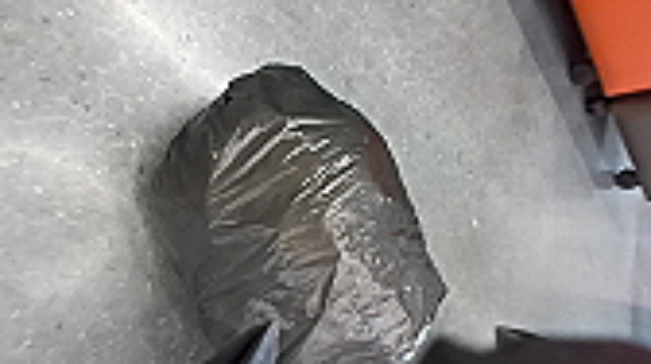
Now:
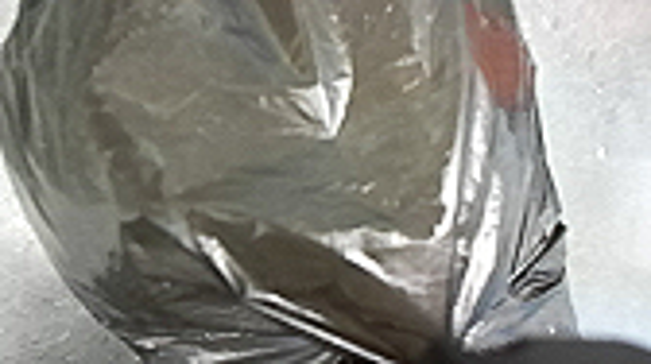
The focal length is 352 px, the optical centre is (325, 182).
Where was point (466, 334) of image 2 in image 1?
out of view
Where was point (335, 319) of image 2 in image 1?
out of view
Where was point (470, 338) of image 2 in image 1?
out of view
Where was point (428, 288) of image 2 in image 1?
out of view
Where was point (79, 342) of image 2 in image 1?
out of view
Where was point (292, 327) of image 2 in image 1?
out of view
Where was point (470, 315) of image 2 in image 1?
out of view
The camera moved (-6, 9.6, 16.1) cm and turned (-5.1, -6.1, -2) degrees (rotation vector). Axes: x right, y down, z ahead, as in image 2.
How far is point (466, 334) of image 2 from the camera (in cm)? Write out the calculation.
In image 1: out of view, so can't triangulate
Estimated depth ≈ 12.6 cm
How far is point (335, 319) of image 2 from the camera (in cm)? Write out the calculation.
In image 1: out of view, so can't triangulate
Estimated depth ≈ 12.4 cm
